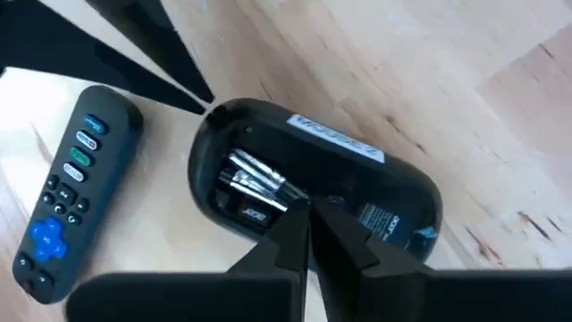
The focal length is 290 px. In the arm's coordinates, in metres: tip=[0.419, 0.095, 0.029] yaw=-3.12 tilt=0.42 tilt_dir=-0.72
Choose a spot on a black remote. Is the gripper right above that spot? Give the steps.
Black remote: at (63, 206)
Spot straight below the gripper: (328, 192)
Offset right in the image ≈ -0.145 m
Offset up in the image ≈ -0.012 m
Image right, in the arm's axes = (cos(yaw), sin(yaw)) = (cos(-3.12), sin(-3.12)) = (-1.000, -0.022)
Image up, in the arm's axes = (-sin(yaw), cos(yaw)) = (0.022, -1.000)
Move = offset right × image right + offset up × image up = -0.145 × (-1.000, -0.022) + (-0.012) × (0.022, -1.000) = (0.145, 0.015) m
Goal = tip + move = (0.419, 0.095) + (0.145, 0.015) = (0.564, 0.110) m
Length of the move = √(0.145² + 0.015²) = 0.146 m
Lined up (within 0.02 m)? 0.146 ≥ 0.02, so no
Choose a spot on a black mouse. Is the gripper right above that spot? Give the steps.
Black mouse: at (357, 192)
Spot straight below the gripper: (328, 192)
Offset right in the image ≈ 0.016 m
Offset up in the image ≈ 0.007 m
Image right, in the arm's axes = (cos(yaw), sin(yaw)) = (cos(-3.12), sin(-3.12)) = (-1.000, -0.022)
Image up, in the arm's axes = (-sin(yaw), cos(yaw)) = (0.022, -1.000)
Move = offset right × image right + offset up × image up = 0.016 × (-1.000, -0.022) + 0.007 × (0.022, -1.000) = (-0.016, -0.007) m
Goal = tip + move = (0.419, 0.095) + (-0.016, -0.007) = (0.403, 0.088) m
Length of the move = √((-0.016)² + (-0.007)²) = 0.017 m
Lined up (within 0.02 m)? 0.017 < 0.02, so yes
